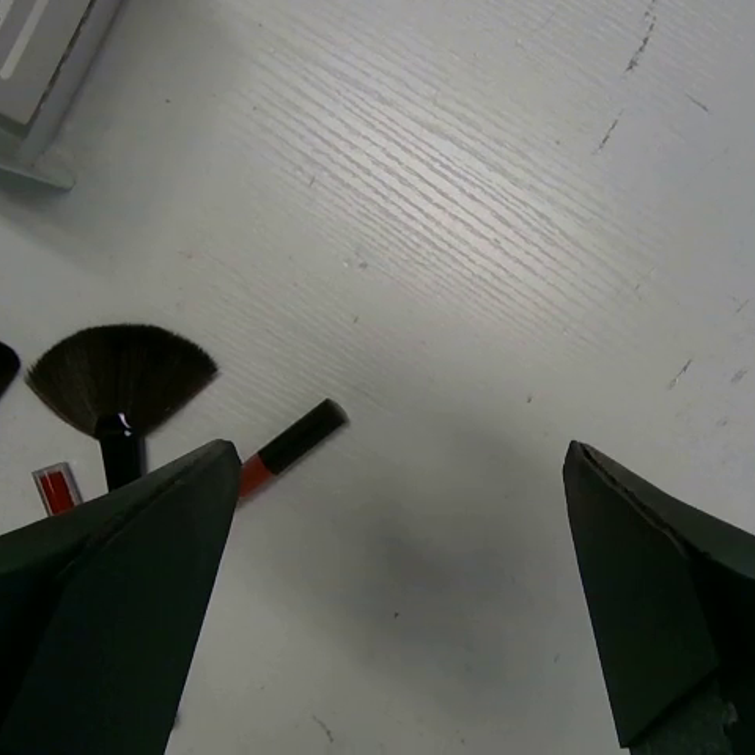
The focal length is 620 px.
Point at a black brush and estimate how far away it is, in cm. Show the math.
Pixel: (114, 381)
Edges: (76, 427), (187, 340)
Span in pixels = √((187 − 76)² + (427 − 340)²) = 141 px
True span ≈ 6.4 cm
Distance from the camera = focal length × true span / span in pixels = 620 × 6.4 / 141 = 28.1 cm
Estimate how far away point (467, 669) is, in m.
0.282
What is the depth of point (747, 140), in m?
0.252
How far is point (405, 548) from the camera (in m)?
0.276
